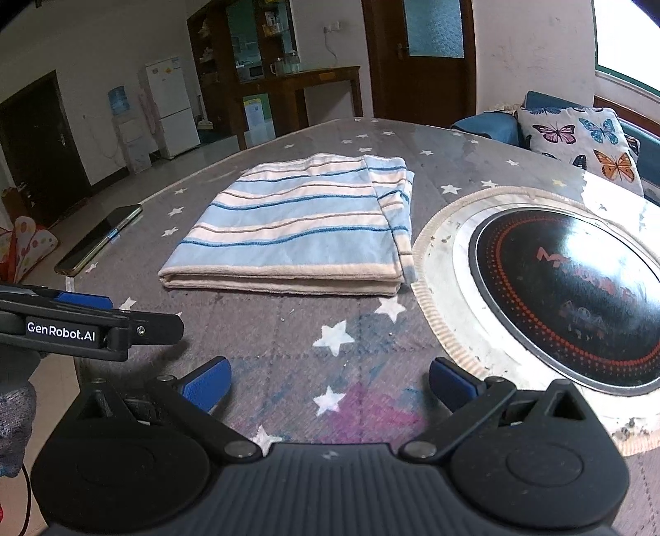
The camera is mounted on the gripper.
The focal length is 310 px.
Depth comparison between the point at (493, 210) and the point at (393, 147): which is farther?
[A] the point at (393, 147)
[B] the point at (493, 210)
[A] the point at (393, 147)
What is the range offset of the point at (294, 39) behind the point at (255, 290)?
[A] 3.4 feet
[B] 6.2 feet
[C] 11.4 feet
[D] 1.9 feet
[B] 6.2 feet
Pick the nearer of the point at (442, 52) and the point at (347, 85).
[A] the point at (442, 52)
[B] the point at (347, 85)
[A] the point at (442, 52)
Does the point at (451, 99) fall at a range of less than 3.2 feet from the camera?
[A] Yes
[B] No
[B] No
